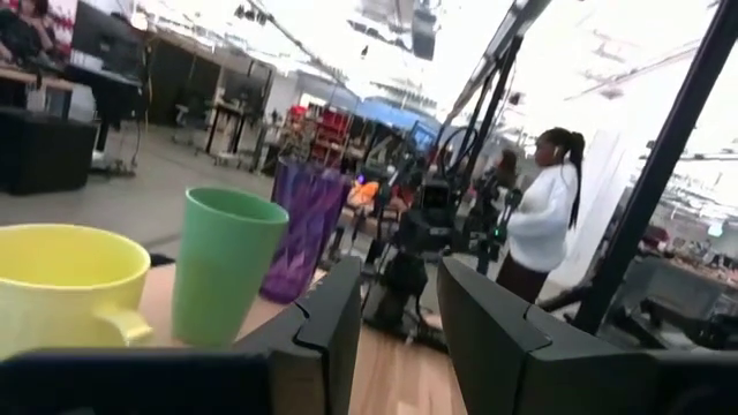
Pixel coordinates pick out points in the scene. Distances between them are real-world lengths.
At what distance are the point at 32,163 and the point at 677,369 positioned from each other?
12.171 feet

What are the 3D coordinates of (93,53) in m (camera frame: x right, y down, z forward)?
(-2.743, -1.551, 3.644)

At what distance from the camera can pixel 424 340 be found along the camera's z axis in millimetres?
785

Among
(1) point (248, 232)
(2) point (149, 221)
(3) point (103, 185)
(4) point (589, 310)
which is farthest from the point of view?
(3) point (103, 185)

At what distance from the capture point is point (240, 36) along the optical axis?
503.6cm

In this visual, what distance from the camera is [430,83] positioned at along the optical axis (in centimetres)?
495.9

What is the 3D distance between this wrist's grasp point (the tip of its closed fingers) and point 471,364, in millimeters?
34

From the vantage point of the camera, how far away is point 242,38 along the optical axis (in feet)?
16.545

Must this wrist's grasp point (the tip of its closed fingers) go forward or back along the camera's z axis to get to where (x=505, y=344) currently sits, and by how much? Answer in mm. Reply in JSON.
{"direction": "back", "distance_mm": 44}

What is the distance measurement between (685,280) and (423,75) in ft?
11.888

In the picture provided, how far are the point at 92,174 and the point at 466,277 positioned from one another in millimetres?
4508

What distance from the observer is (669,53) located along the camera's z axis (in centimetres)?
334.7

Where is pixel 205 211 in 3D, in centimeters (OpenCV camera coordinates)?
(-12.5, 0.1, 28.0)

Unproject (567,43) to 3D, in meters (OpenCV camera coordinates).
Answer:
(2.014, -1.720, 3.799)

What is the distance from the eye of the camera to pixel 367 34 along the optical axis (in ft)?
16.236

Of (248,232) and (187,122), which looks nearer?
(248,232)

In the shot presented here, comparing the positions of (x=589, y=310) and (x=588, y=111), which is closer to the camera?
(x=589, y=310)

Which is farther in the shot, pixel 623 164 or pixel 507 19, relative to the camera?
pixel 623 164

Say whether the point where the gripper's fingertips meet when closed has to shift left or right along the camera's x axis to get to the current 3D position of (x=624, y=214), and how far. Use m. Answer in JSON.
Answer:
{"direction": "right", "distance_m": 0.447}

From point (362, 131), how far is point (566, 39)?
257.3 cm

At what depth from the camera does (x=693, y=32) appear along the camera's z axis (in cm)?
298.7

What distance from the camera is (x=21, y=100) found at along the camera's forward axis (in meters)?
3.010

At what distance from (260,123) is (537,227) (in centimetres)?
426.9

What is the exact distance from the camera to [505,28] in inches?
104.90

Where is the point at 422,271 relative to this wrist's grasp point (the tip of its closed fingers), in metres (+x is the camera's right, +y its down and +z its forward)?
(0.094, 0.106, 0.657)

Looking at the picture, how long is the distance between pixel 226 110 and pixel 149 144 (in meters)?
1.162

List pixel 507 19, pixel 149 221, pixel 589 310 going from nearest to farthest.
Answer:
pixel 589 310 → pixel 507 19 → pixel 149 221
